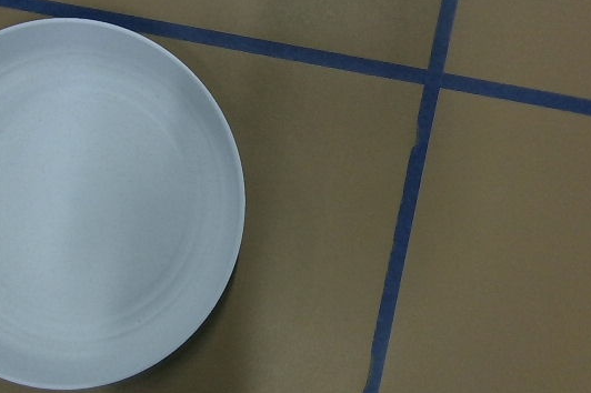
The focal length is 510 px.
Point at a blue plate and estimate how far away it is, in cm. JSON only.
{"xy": [64, 203], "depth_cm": 33.7}
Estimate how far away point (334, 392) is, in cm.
33.1
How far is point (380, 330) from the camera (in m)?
0.330
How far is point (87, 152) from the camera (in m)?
0.337
